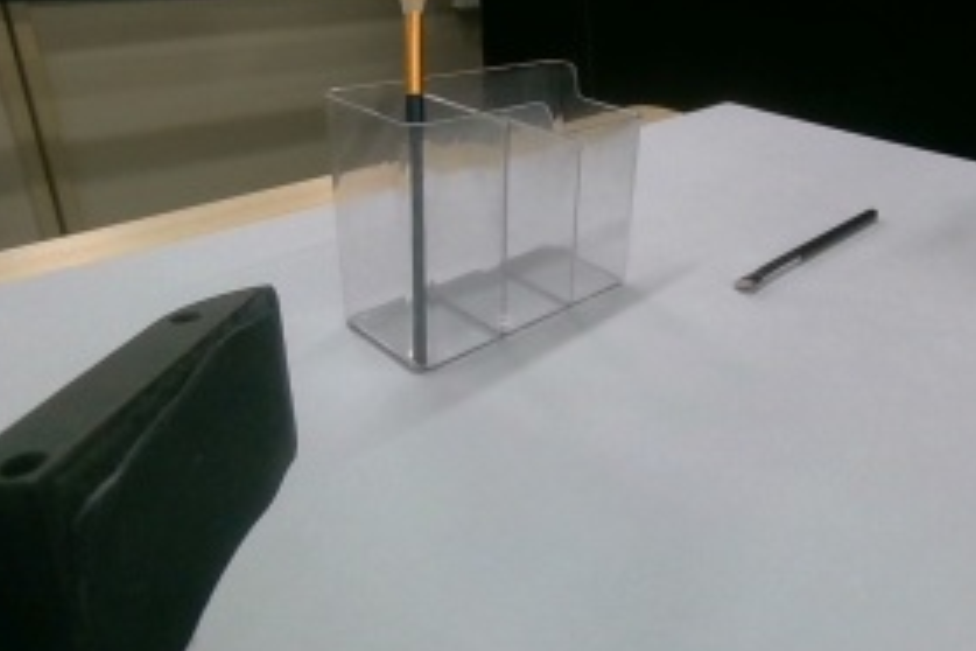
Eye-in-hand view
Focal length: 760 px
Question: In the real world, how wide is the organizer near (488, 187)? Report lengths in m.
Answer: Around 0.129 meters across.

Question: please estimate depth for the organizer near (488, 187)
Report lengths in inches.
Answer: I'd estimate 11.3 inches.

